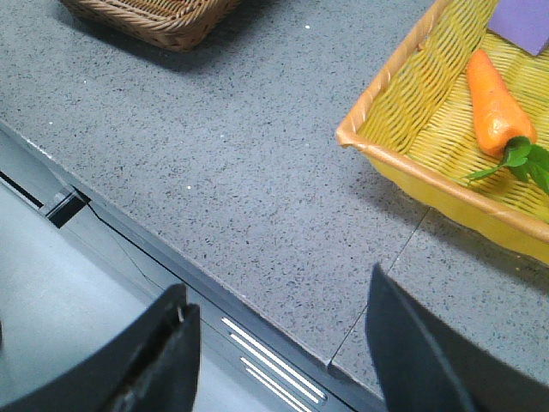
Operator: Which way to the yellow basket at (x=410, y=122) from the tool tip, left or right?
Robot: Right, judging by the image.
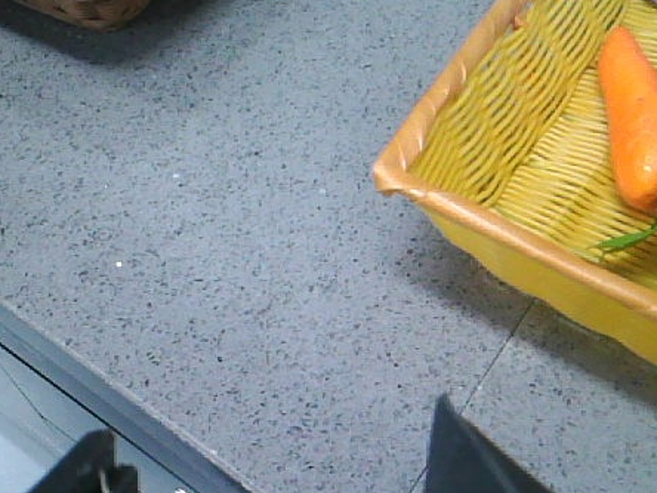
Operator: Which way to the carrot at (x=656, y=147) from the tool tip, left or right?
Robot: Right, judging by the image.
